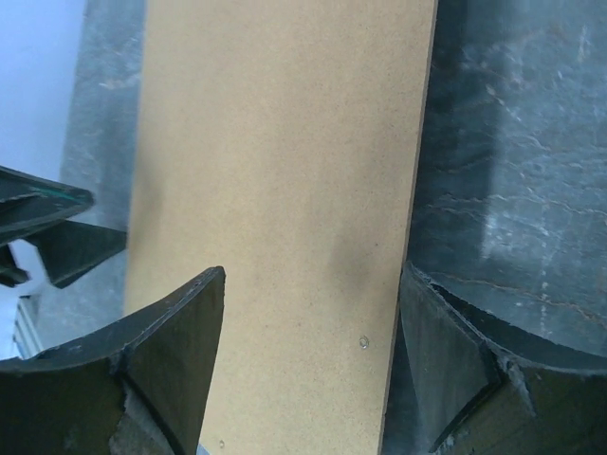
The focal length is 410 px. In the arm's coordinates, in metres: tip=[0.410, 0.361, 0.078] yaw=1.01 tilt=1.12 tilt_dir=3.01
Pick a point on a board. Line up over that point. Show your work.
Board: pixel (285, 81)
Going straight down, the gripper lands at: (380, 271)
Error right in the image ≈ -0.062 m
Error up in the image ≈ 0.108 m
Image right, in the arm's axes = (cos(yaw), sin(yaw)) = (cos(1.01), sin(1.01)) = (0.532, 0.847)
Image up, in the arm's axes = (-sin(yaw), cos(yaw)) = (-0.847, 0.532)
Move = error right × image right + error up × image up = -0.062 × (0.532, 0.847) + 0.108 × (-0.847, 0.532) = (-0.124, 0.005) m
Goal = tip + move = (0.410, 0.361) + (-0.124, 0.005) = (0.286, 0.366) m
Distance to move = √((-0.124)² + 0.005²) = 0.124 m
Lined up to begin with (within 0.02 m)? 0.124 ≥ 0.02, so no
